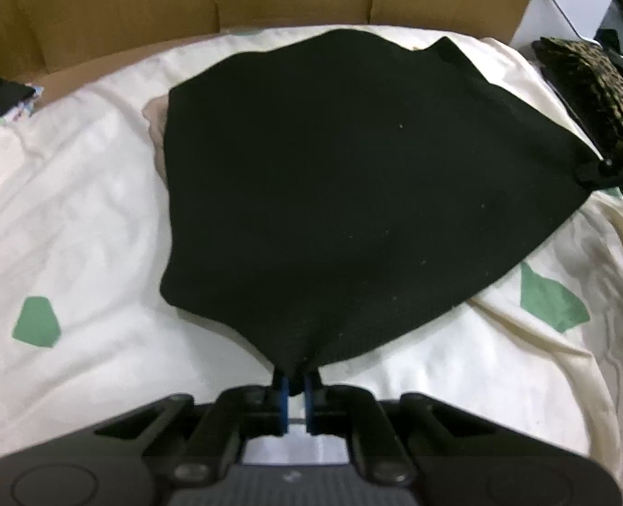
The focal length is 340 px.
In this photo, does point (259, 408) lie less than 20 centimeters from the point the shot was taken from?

Yes

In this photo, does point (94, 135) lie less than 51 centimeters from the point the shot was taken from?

Yes

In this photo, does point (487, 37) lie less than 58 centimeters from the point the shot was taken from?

Yes

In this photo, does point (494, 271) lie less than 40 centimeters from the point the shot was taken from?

Yes

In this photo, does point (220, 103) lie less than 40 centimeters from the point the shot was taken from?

Yes

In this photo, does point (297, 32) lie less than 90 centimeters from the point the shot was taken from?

Yes

